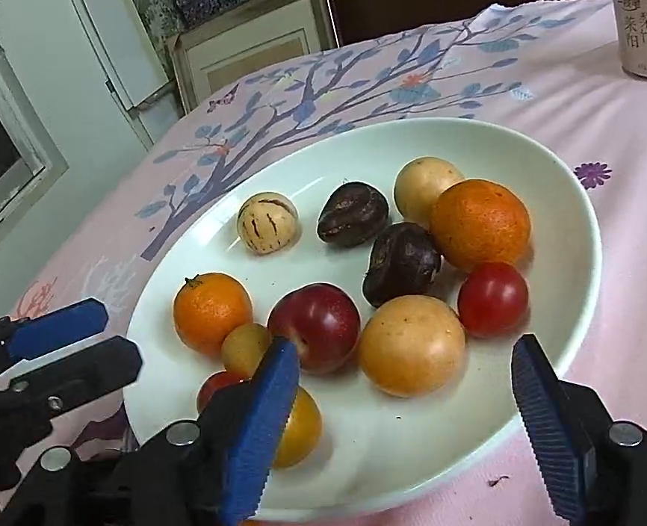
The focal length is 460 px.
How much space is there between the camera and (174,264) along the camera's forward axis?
29.7 cm

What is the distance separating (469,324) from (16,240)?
136.4 cm

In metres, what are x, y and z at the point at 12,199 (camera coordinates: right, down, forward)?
(-0.979, -0.167, 1.179)

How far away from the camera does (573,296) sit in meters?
0.156

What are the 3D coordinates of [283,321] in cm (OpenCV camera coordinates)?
(-1.8, 2.5, 19.7)

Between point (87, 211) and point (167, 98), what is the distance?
50.7 centimetres

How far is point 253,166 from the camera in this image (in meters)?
0.434

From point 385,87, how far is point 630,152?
0.282 meters

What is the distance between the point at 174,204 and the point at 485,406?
385 mm

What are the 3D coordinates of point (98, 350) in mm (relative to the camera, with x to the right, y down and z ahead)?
(-85, 33, 155)

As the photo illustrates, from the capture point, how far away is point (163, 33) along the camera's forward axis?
1461 mm

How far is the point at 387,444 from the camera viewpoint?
17.2cm

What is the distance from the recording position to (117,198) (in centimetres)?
55.3

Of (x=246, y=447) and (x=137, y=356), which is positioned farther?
(x=137, y=356)

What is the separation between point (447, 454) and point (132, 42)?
5.380 feet

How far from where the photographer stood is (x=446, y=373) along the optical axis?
0.170 metres

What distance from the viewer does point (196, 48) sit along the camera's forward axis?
1377mm

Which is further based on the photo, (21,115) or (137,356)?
(21,115)

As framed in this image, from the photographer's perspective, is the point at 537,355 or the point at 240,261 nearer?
the point at 537,355

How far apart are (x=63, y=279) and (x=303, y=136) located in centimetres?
30.2

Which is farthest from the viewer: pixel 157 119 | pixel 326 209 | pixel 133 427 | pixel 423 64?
pixel 157 119

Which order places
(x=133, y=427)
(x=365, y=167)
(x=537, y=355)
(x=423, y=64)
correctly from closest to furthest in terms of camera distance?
(x=537, y=355) < (x=133, y=427) < (x=365, y=167) < (x=423, y=64)

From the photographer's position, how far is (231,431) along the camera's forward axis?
0.286 ft
